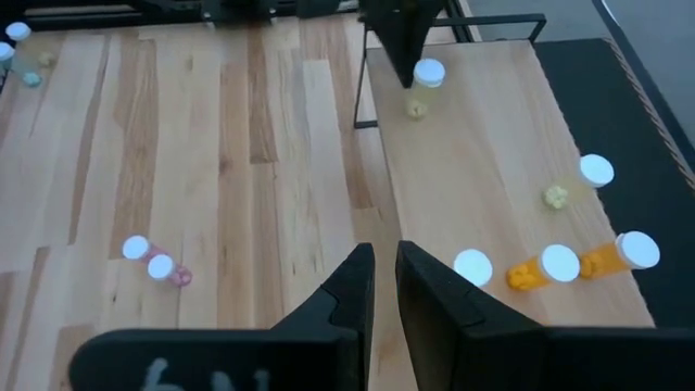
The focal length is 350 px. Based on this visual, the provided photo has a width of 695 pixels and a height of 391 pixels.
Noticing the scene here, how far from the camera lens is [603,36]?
6.082ft

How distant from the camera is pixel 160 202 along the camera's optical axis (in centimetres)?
46.8

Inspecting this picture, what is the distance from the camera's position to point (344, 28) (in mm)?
609

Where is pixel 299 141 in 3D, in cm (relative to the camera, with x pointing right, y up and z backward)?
(-7.6, 8.0, -51.4)

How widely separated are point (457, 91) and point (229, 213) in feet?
1.05

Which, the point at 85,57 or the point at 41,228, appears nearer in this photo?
the point at 41,228

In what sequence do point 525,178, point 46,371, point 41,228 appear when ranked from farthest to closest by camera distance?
point 41,228 → point 46,371 → point 525,178

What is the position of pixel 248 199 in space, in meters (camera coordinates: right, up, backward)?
(-0.139, -0.003, -0.475)

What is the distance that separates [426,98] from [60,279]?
1.574ft

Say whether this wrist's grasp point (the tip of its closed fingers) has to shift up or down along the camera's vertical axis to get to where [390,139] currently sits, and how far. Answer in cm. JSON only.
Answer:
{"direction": "up", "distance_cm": 7.5}

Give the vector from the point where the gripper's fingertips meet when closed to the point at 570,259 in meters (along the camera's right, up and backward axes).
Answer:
(0.144, -0.025, -0.136)

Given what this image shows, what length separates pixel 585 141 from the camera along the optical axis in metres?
1.56

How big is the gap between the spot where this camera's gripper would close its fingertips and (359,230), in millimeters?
357

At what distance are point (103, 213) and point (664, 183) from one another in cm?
195.5

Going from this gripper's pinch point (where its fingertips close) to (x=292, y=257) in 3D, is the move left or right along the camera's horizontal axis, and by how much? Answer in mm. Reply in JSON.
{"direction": "left", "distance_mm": 85}

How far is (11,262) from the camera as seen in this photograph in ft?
1.40

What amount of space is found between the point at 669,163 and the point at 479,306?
6.598 ft

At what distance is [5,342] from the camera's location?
39.3 centimetres

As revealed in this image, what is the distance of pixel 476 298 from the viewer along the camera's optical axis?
0.227 ft

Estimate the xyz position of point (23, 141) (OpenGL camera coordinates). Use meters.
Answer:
(-0.464, 0.078, -0.493)

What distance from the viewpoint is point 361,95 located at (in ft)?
1.82

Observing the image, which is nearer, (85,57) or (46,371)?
(46,371)

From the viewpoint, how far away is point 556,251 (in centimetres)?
24.7

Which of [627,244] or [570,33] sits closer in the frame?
[627,244]

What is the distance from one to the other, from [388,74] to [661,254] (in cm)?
155.5

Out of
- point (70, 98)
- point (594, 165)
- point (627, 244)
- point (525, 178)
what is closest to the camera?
point (627, 244)

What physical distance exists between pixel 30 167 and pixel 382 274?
1.640 ft
